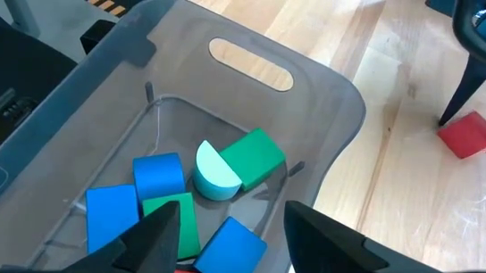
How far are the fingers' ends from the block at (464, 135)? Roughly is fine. 24 cm
